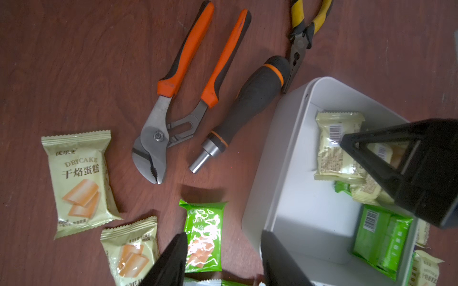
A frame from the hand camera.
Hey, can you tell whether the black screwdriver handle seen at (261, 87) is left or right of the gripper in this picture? Right
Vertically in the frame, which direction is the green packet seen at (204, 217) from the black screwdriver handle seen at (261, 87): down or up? Down
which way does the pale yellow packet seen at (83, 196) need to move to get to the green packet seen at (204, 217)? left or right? Right
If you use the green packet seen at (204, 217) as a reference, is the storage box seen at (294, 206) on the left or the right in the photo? Right
